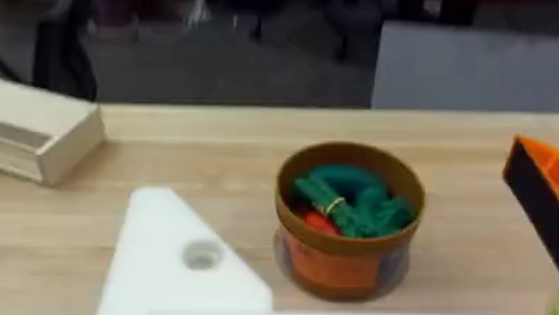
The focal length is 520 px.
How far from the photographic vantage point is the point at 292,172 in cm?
52.1

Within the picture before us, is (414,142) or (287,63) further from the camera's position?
(287,63)

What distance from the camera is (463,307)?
0.503m

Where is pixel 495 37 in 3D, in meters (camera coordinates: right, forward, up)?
(0.668, 1.595, 0.371)

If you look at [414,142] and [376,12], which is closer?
[414,142]

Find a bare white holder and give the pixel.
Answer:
(180,284)

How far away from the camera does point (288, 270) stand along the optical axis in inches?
20.75

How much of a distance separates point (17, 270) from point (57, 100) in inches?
9.49

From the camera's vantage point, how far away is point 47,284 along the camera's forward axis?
50.6 centimetres

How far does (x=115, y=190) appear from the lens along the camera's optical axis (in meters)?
0.611

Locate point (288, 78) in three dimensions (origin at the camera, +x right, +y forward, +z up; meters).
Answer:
(0.046, 2.562, 0.394)

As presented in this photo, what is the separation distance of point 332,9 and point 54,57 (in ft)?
7.749

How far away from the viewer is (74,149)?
0.634 m

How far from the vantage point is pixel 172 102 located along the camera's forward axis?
237.2cm

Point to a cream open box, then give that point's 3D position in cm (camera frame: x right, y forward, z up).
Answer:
(10, 129), at (-33.0, 62.5, 3.4)

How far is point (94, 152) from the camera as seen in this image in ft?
2.187

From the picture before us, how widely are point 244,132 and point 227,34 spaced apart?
2.347 m

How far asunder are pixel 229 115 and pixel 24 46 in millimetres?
2446

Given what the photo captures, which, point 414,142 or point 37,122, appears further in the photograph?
point 414,142
